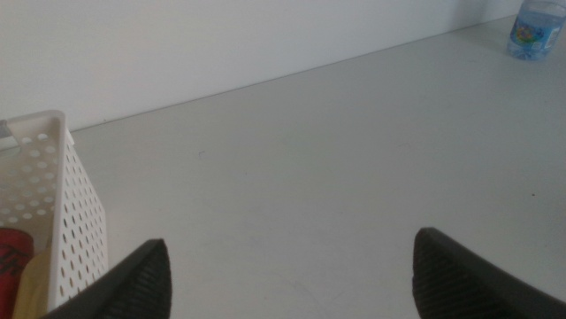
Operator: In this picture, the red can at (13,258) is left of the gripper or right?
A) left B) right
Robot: A
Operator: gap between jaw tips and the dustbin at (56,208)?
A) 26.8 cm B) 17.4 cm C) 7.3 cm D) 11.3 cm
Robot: A
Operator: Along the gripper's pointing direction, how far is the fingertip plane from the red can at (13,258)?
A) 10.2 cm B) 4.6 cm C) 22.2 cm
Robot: C
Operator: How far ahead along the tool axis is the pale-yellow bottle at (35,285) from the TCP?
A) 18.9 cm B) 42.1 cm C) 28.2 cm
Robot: A
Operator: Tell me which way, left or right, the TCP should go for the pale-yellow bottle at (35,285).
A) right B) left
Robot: B
